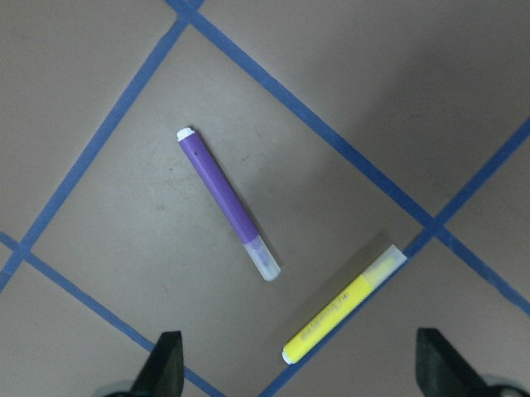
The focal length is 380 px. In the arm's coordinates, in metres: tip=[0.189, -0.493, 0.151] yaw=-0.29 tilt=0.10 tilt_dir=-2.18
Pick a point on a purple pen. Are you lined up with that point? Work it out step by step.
Purple pen: pixel (228, 211)
Where the gripper would land: (289, 231)
Error right in the image ~ -0.048 m
Error up in the image ~ 0.020 m
Image right, in the arm's axes = (cos(yaw), sin(yaw)) = (cos(-0.29), sin(-0.29)) = (0.958, -0.286)
Image up, in the arm's axes = (-sin(yaw), cos(yaw)) = (0.286, 0.958)
Move = error right * image right + error up * image up = -0.048 * (0.958, -0.286) + 0.020 * (0.286, 0.958) = (-0.040, 0.033) m
Goal = tip + move = (0.189, -0.493) + (-0.040, 0.033) = (0.149, -0.460) m
Length of the move = sqrt((-0.040)**2 + 0.033**2) = 0.052 m
Lined up (within 0.02 m)? 0.052 >= 0.02, so no
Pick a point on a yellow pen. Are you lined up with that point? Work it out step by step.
Yellow pen: pixel (344, 311)
Where the gripper would land: (289, 231)
Error right in the image ~ 0.043 m
Error up in the image ~ -0.065 m
Image right, in the arm's axes = (cos(yaw), sin(yaw)) = (cos(-0.29), sin(-0.29)) = (0.958, -0.286)
Image up, in the arm's axes = (-sin(yaw), cos(yaw)) = (0.286, 0.958)
Move = error right * image right + error up * image up = 0.043 * (0.958, -0.286) + (-0.065) * (0.286, 0.958) = (0.023, -0.075) m
Goal = tip + move = (0.189, -0.493) + (0.023, -0.075) = (0.212, -0.568) m
Length of the move = sqrt(0.023**2 + (-0.075)**2) = 0.078 m
Lined up (within 0.02 m)? 0.078 >= 0.02, so no
